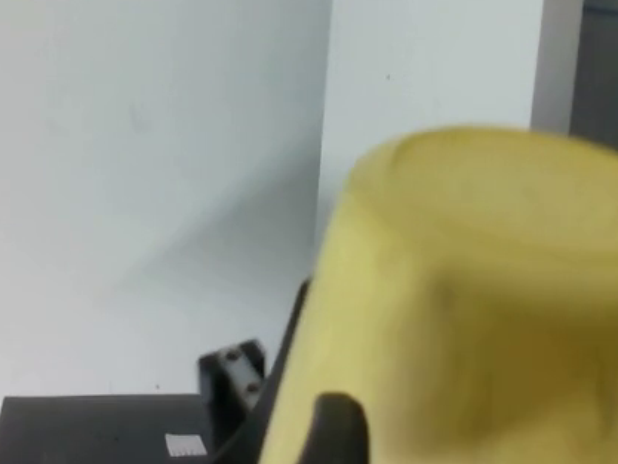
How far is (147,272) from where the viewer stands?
112.6 cm

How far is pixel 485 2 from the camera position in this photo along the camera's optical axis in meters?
0.757

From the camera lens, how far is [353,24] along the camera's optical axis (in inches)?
42.43

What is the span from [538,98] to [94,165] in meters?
0.583

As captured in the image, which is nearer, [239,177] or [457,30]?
[457,30]

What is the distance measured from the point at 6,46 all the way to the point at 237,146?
30.0 cm

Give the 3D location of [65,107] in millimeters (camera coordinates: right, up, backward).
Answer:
(-288, 148, -1050)

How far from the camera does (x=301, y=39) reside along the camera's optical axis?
1.134 metres

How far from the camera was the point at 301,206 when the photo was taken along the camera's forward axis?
118.8 cm

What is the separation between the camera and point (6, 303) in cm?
107.5

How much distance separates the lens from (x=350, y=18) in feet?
3.576

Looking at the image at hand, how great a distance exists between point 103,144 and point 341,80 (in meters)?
0.305

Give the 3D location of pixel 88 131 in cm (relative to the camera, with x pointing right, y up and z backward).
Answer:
(-26.5, 12.1, -106.5)

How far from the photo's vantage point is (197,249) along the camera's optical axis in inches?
45.03

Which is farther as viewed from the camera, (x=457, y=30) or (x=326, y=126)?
(x=326, y=126)

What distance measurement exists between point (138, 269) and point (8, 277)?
0.514ft

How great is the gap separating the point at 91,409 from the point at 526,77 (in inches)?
22.82

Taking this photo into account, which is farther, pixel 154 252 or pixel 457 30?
pixel 154 252

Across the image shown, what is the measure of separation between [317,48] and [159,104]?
0.717 feet

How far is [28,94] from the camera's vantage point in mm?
1033

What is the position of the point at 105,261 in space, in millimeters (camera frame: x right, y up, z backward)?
(-252, -37, -1105)
